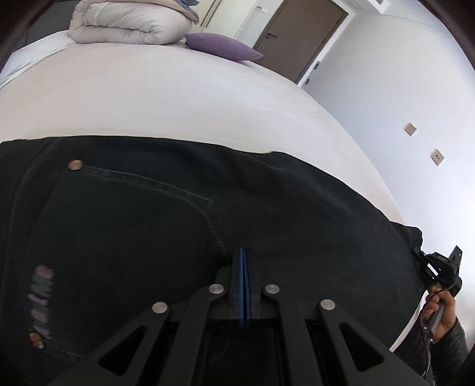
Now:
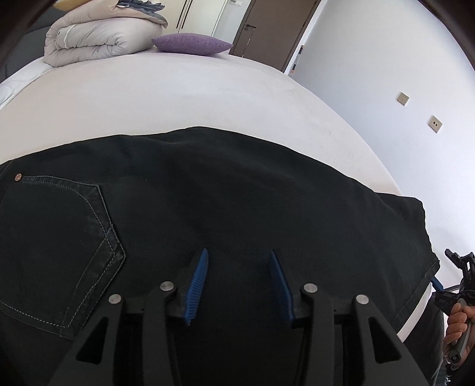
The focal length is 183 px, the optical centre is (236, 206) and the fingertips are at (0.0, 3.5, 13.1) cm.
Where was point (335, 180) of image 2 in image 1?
[368, 210]
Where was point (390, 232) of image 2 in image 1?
[398, 256]
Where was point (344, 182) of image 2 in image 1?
[374, 212]
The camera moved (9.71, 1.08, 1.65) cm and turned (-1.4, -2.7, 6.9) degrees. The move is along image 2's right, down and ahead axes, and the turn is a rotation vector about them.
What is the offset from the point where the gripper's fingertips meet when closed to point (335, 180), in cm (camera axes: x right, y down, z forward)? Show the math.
Same point in image 1: (368, 210)
Lens distortion: too large to triangulate
Depth by eye ≈ 21.1 cm
Right of the camera ≈ 12.8 cm
Down from the camera ≈ -3.4 cm
From the fingertips = (right, down, depth) - fingertips = (12.8, -3.4, 21.1) - (0.0, 3.5, 13.1) = (12.8, -6.9, 8.0) cm
Is that point where the fingertips would close? no
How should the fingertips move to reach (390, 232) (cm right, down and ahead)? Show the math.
Same point in image 1: (398, 256)
Lens distortion: too large to triangulate
Depth by eye ≈ 18.7 cm
Right of the camera ≈ 21.5 cm
Down from the camera ≈ 3.6 cm
From the fingertips = (right, down, depth) - fingertips = (21.5, 3.6, 18.7) - (0.0, 3.5, 13.1) = (21.5, 0.1, 5.6) cm
Is that point where the fingertips would close? no
